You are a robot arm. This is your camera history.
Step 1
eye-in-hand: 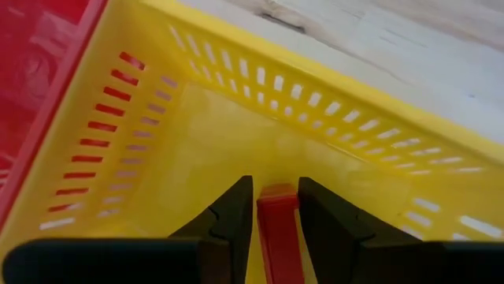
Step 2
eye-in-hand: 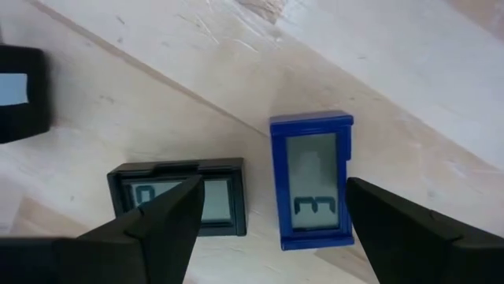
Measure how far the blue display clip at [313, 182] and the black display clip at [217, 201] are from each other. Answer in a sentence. The distance from the blue display clip at [313, 182] to the black display clip at [217, 201] is 4.6 centimeters.
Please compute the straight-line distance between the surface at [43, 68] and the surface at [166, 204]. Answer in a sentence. The distance separating the surface at [43, 68] and the surface at [166, 204] is roughly 9.9 centimeters.
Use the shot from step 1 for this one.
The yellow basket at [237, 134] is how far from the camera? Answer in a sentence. Measured from the camera, the yellow basket at [237, 134] is 13.3 centimeters away.
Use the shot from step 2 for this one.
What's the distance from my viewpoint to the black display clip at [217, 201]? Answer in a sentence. The image puts the black display clip at [217, 201] at a depth of 12.1 centimeters.
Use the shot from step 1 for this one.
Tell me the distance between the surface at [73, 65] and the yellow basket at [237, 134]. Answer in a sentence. The Euclidean distance from the surface at [73, 65] to the yellow basket at [237, 134] measures 7.5 centimeters.
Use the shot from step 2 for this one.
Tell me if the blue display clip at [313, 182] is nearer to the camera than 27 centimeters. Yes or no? yes
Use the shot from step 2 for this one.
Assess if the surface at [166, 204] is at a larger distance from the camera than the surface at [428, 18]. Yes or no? no
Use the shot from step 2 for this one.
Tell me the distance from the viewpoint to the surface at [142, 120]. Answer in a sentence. The z-distance from the camera to the surface at [142, 120] is 12.5 centimeters.
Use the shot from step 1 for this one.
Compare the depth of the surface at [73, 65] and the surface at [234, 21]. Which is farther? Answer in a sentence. Of the surface at [73, 65] and the surface at [234, 21], the one farther from the camera is the surface at [234, 21].
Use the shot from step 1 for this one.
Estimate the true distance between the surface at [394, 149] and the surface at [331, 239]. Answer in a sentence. Measured point to point, the surface at [394, 149] and the surface at [331, 239] are 5.0 centimeters apart.
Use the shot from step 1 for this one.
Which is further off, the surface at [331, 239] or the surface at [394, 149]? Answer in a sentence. As for the surface at [331, 239] and the surface at [394, 149], the farther away is the surface at [394, 149].
